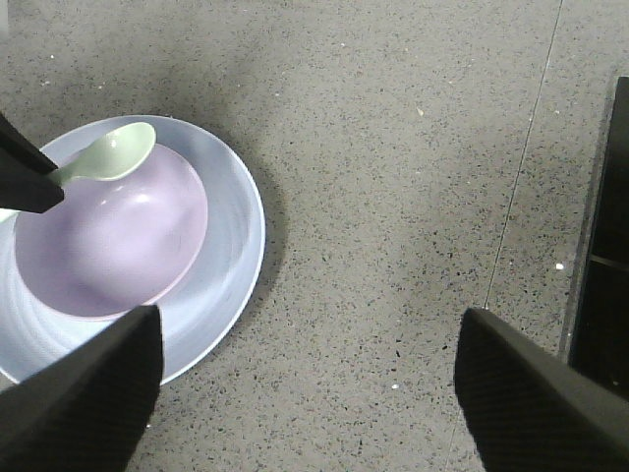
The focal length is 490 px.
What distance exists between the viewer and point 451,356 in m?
0.348

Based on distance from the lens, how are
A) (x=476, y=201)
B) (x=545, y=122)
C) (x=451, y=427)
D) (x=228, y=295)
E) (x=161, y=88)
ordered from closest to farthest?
(x=451, y=427), (x=228, y=295), (x=476, y=201), (x=545, y=122), (x=161, y=88)

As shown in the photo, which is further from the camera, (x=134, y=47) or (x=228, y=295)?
(x=134, y=47)

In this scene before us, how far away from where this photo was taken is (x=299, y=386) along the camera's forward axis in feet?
1.136

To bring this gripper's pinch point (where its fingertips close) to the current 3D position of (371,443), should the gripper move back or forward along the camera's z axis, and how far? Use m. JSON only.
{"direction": "forward", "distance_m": 0.208}

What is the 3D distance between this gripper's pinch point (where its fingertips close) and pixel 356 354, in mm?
243

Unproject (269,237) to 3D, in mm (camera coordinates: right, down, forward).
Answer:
(-38, 12, 395)

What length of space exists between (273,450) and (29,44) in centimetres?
46.2

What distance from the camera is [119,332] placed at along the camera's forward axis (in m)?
0.099

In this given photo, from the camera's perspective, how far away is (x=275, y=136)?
43.6cm

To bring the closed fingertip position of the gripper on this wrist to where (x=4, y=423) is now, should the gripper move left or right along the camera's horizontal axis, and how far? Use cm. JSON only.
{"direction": "left", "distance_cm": 4.4}

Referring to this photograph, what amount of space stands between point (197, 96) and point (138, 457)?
30.5 cm

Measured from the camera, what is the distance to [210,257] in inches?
15.05

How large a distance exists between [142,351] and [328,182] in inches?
12.50

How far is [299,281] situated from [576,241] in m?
0.215

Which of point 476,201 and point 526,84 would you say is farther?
point 526,84

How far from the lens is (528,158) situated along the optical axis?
1.344 ft

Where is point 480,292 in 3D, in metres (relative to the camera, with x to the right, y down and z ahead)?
(0.122, 0.052, 0.366)

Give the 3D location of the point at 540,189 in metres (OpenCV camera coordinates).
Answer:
(0.181, -0.027, 0.398)

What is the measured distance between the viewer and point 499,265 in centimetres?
37.3

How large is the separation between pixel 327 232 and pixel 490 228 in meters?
0.128

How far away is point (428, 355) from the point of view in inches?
13.76

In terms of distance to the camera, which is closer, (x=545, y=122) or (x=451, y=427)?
(x=451, y=427)

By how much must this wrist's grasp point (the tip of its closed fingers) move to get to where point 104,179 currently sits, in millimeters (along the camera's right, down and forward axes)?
(-135, -58, 192)

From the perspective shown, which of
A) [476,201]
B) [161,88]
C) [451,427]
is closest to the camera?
[451,427]

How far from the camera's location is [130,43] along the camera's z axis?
494mm

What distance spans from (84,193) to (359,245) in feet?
0.719
